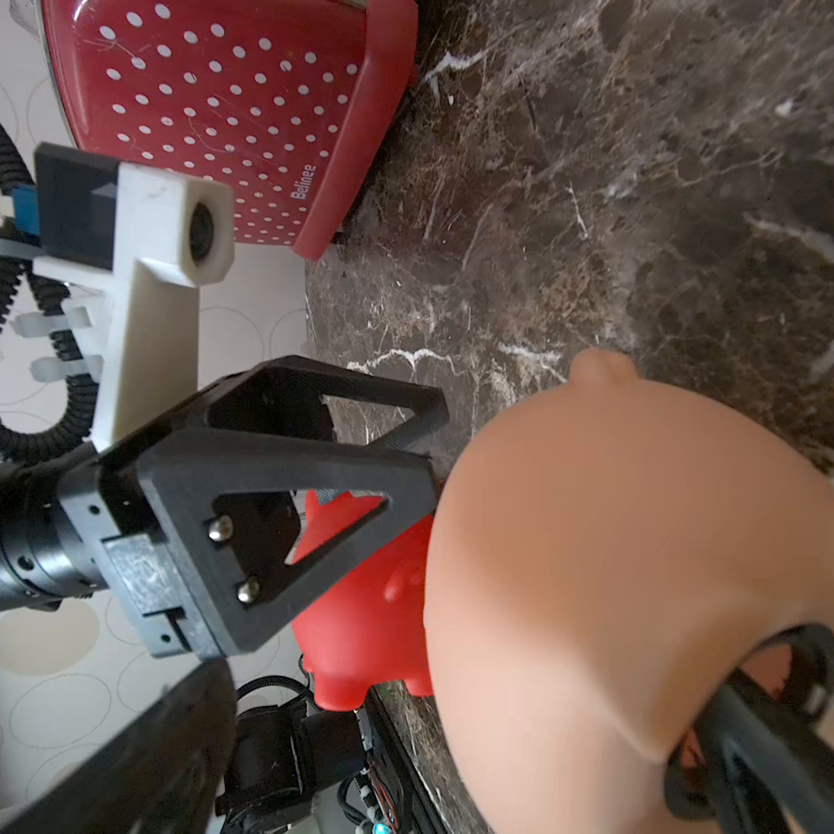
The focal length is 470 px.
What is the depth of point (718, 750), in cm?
8.5
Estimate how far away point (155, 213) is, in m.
0.14
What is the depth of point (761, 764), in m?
0.07
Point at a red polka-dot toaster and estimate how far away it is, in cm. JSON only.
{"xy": [249, 94], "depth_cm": 27.7}
